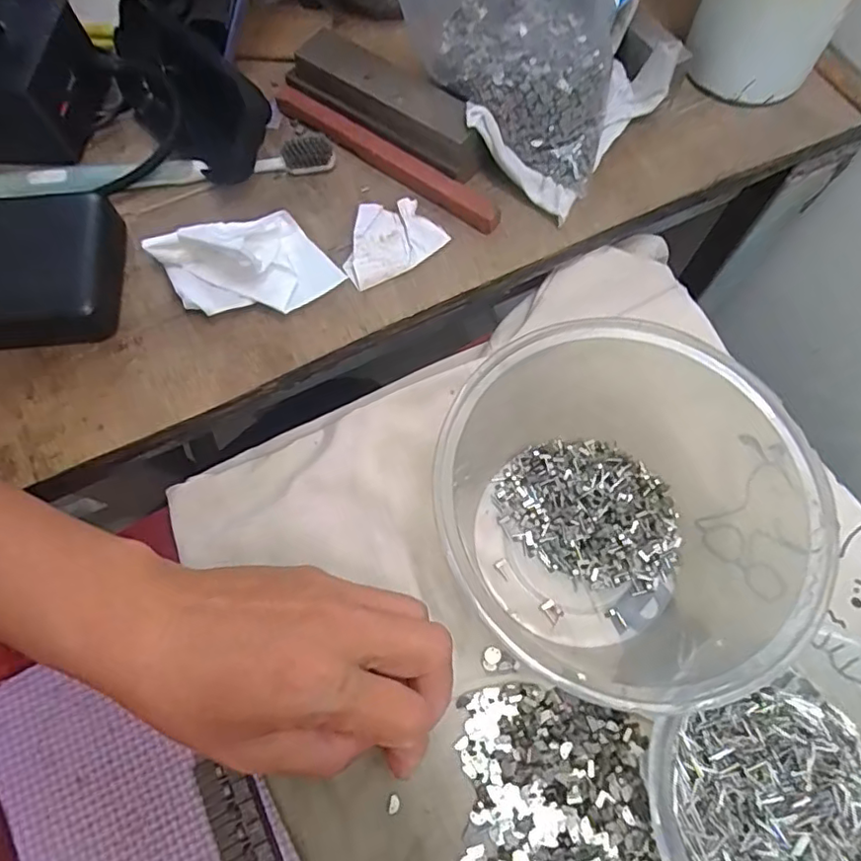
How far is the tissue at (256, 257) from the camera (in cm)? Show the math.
Edges: (141, 244), (347, 277)
Physical size ≈ 10.0 cm
Apparent size = sqrt((347 - 141)^2 + (277 - 244)^2) = 209 px
Focal length ≈ 580 px
Depth = focal length * physical size / apparent size = 580 * 10.0 / 209 = 27.8 cm
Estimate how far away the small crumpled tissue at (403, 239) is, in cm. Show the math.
Edges: (347, 276), (442, 228)
Physical size ≈ 5.5 cm
Apparent size = sqrt((442 - 347)^2 + (276 - 228)^2) = 106 px
Depth = focal length * physical size / apparent size = 580 * 5.5 / 106 = 30.1 cm
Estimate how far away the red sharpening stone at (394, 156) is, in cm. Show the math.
Edges: (276, 90), (498, 224)
Physical size ≈ 14.0 cm
Apparent size = sqrt((498 - 276)^2 + (224 - 90)^2) = 259 px
Depth = focal length * physical size / apparent size = 580 * 14.0 / 259 = 31.4 cm
